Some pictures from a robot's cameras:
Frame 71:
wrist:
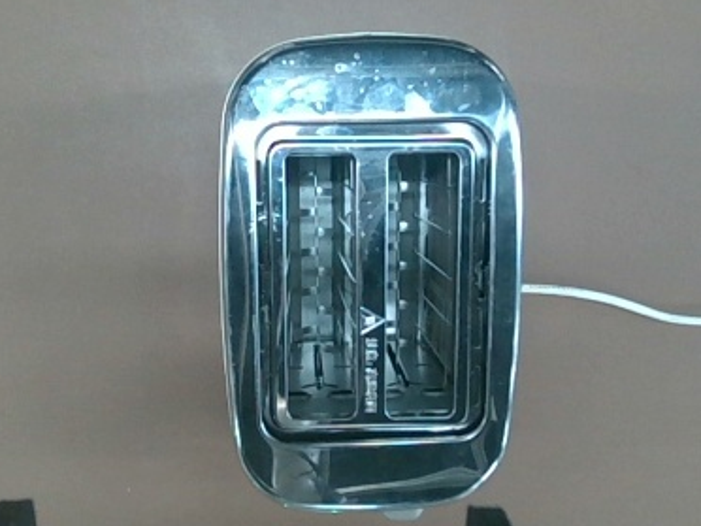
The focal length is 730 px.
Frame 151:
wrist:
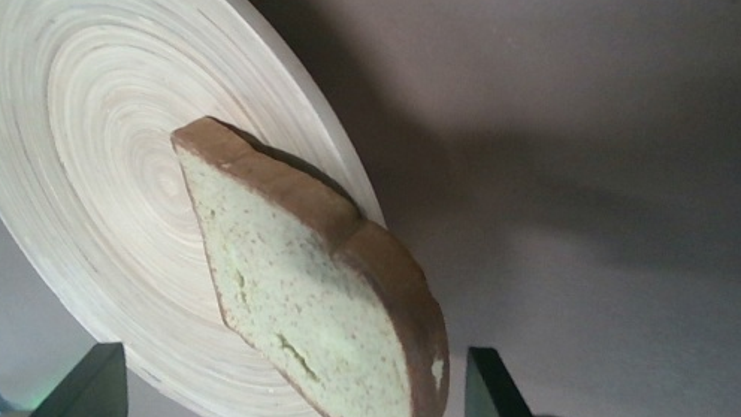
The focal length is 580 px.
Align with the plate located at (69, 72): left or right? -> Left
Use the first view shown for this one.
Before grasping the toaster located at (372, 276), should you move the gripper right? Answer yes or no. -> Yes
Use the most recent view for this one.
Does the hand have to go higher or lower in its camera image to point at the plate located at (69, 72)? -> Up
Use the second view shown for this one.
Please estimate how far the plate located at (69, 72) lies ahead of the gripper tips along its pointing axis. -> About 15.0 centimetres
